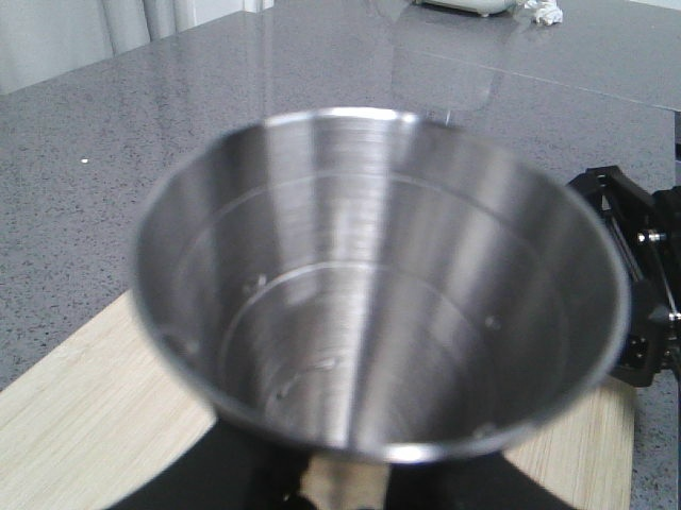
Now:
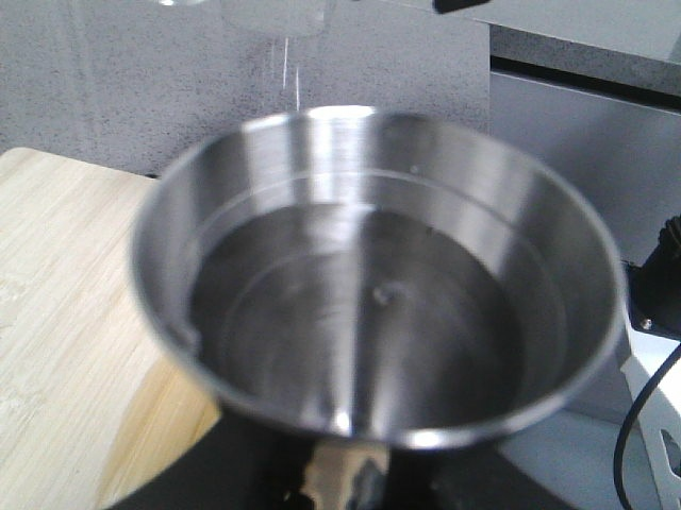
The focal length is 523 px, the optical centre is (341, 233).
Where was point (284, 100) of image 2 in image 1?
hidden
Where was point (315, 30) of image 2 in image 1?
[488, 111]
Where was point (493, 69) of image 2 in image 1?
[677, 158]
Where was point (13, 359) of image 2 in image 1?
hidden
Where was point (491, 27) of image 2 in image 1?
[675, 114]
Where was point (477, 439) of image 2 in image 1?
on the gripper
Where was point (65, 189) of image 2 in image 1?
hidden
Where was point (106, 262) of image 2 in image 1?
hidden
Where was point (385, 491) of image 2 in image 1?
on the gripper
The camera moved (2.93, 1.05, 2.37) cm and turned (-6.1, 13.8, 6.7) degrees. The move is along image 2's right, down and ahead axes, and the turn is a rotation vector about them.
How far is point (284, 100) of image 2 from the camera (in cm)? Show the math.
Same point in image 1: hidden, so can't triangulate
Depth by eye: about 45.5 cm
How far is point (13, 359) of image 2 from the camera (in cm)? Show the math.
Same point in image 1: hidden, so can't triangulate
Depth by eye: about 22.2 cm
